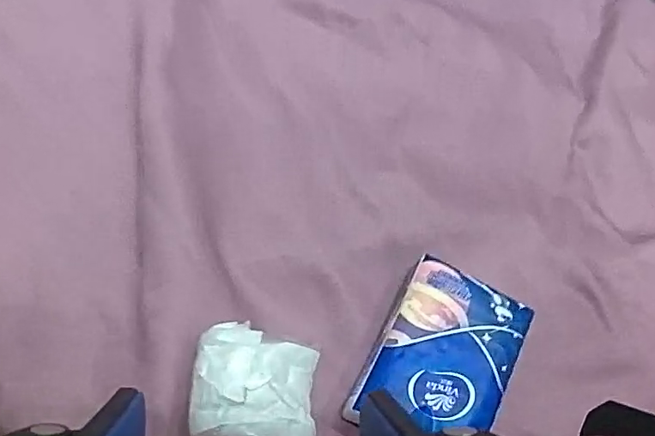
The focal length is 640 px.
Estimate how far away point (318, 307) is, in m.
0.235
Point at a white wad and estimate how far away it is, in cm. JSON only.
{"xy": [254, 405], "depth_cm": 19.3}
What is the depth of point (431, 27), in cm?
30.0
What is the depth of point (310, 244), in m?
0.245
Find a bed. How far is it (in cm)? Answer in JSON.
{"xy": [263, 64], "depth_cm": 27.4}
